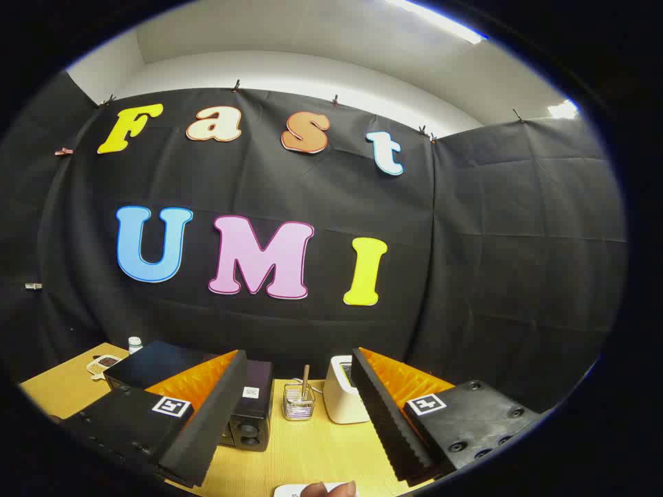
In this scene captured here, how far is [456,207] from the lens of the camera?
3.157ft

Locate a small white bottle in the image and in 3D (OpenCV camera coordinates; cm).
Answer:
[135,343], at (-54.3, 30.6, 39.8)

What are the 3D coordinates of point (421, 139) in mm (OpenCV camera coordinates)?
(529, -706, 1069)

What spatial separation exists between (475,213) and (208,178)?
1.131m

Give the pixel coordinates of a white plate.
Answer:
(290, 491)

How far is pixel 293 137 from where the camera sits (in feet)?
2.700

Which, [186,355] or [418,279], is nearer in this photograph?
[186,355]

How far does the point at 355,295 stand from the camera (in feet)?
2.832

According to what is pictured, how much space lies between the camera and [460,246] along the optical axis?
92.2 cm

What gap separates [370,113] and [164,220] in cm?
111.3

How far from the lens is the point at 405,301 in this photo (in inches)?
37.25

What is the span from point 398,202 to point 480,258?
46.4 cm

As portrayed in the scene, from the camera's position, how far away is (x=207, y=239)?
696 mm

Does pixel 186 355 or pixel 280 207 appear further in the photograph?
pixel 280 207

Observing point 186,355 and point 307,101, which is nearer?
point 186,355

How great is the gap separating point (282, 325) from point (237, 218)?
0.469 meters

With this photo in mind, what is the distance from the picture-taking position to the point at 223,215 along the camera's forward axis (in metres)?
0.719

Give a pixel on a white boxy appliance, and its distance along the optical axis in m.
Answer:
(342, 391), 0.411 m

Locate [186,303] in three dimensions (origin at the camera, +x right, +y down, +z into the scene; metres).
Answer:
(-0.504, 0.220, 0.657)

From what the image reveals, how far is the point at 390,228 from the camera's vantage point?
36.69 inches

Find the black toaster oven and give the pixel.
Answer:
(254,407)

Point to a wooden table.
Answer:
(304, 459)
